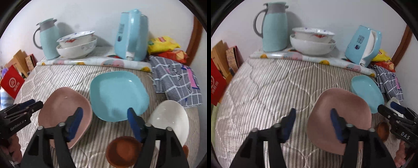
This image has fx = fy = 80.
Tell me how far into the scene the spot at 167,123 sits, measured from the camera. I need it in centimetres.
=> 14.5
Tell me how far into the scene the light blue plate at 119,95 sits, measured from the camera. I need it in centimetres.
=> 21.4
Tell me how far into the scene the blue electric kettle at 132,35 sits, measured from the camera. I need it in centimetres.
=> 17.4
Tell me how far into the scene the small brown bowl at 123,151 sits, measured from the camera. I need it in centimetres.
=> 13.1
